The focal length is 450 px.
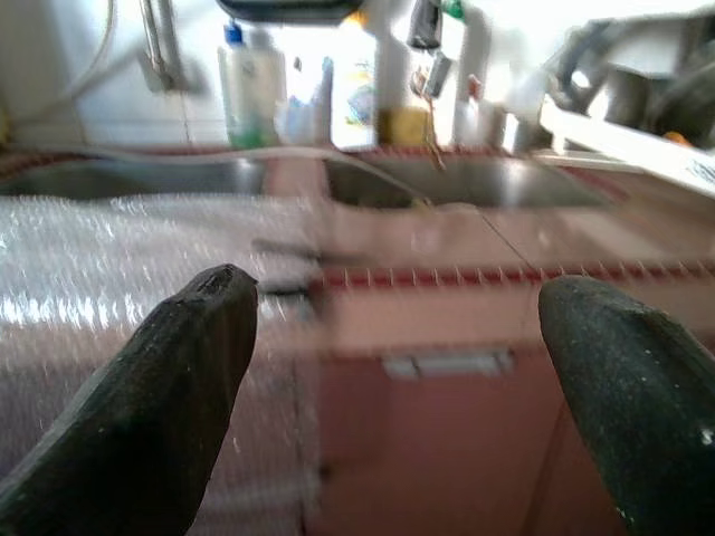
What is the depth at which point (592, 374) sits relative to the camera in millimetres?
78

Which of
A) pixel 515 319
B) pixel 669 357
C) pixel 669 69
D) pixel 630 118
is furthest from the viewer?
pixel 669 69

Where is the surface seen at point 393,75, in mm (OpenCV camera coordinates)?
(73, -355, 854)

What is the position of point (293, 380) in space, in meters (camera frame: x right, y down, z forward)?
(-0.056, 0.106, 0.397)

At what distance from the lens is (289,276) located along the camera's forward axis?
369 mm

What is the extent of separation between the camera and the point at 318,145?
851 millimetres

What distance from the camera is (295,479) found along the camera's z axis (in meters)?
0.473

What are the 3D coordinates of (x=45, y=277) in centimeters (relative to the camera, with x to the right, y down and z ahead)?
(-24.6, 1.3, 35.3)

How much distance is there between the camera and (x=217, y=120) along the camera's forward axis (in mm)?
854

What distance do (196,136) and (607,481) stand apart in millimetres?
905

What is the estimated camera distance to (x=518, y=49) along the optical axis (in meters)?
0.853

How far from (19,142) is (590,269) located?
3.147ft

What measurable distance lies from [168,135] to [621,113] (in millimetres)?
795

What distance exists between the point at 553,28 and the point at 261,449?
88.3cm

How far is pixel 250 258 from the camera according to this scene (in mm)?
380

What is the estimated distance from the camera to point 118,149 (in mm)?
803

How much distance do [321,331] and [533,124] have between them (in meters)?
0.666

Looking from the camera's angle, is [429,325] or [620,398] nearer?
[620,398]

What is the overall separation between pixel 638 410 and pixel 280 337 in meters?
0.323

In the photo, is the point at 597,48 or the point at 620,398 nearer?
the point at 620,398

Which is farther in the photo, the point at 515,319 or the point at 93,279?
the point at 515,319

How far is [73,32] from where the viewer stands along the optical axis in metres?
0.760

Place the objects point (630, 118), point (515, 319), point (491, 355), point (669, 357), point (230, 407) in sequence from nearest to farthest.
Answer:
point (669, 357) < point (230, 407) < point (515, 319) < point (491, 355) < point (630, 118)
